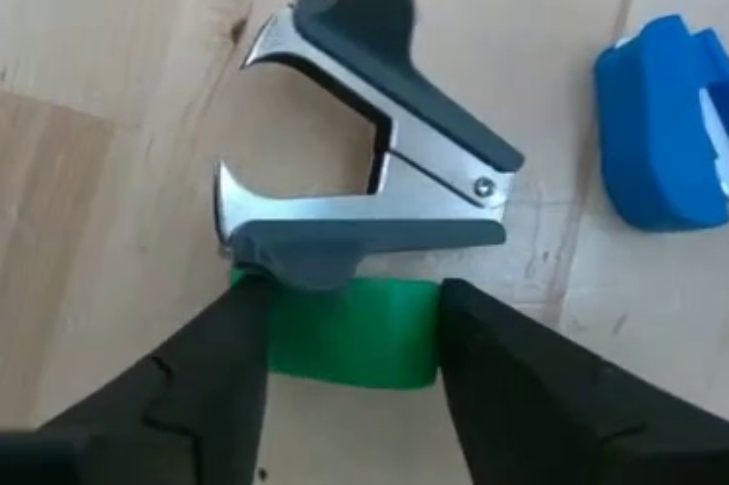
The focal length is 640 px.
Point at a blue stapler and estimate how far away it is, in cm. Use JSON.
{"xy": [694, 158], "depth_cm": 11.3}
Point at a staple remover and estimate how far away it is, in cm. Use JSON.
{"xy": [339, 36], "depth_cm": 10.6}
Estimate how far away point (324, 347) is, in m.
0.104
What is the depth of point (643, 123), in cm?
11.5
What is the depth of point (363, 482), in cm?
12.2
